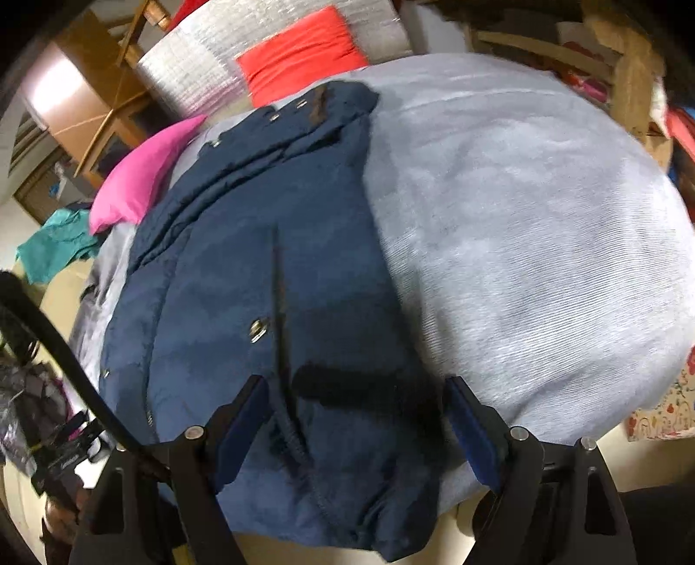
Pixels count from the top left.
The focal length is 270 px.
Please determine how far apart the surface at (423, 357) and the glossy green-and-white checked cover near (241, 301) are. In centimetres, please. There isn't a glossy green-and-white checked cover in this view.
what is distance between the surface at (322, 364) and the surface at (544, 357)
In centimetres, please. 10 cm.
